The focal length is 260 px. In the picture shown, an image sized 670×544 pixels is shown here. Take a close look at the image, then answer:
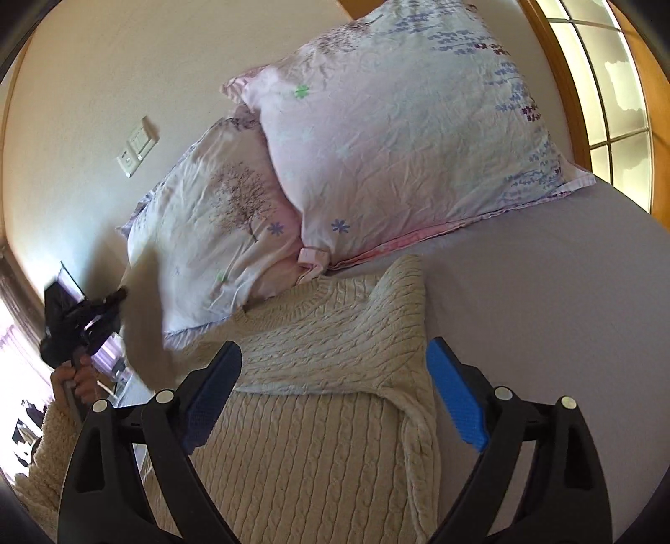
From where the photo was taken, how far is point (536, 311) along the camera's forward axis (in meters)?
0.17

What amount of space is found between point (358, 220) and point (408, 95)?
0.540 ft

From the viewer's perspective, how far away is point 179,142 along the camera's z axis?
1.483 ft

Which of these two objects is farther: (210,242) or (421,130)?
(210,242)

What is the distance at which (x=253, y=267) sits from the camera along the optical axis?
0.40 metres

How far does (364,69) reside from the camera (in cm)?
22.4

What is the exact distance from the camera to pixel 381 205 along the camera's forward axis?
298 mm

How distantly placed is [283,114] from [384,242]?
22.7 cm

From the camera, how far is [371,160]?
0.890 ft

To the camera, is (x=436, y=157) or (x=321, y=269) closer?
(x=436, y=157)

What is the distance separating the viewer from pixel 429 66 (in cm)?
19.6

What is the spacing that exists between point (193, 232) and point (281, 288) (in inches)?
7.38

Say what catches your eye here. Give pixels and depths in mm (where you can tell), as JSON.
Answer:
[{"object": "wood-framed window", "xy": [607, 84]}, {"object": "lilac bed sheet", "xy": [545, 293], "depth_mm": 176}, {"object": "wall socket plate", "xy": [136, 147], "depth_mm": 457}, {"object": "cream cable-knit sweater", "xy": [335, 377]}]

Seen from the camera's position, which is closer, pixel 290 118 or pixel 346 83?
pixel 346 83

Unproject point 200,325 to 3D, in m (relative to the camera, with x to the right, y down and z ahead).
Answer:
(-0.282, 0.113, 0.491)

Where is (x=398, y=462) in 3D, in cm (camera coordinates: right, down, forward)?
(4.8, 14.0, 14.8)

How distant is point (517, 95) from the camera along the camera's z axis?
0.19 metres

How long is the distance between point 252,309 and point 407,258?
0.27 meters
